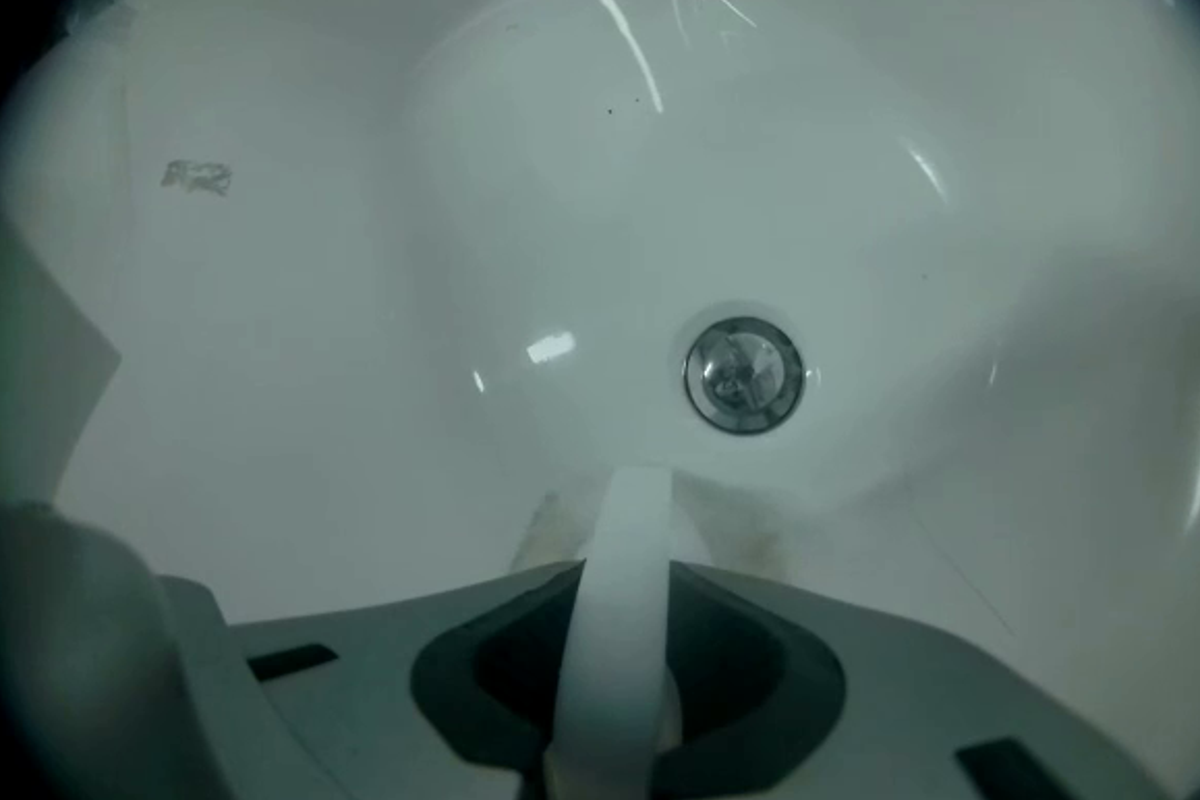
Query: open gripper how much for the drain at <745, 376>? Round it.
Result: 7 centimetres.
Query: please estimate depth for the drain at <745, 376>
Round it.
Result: 17 centimetres.
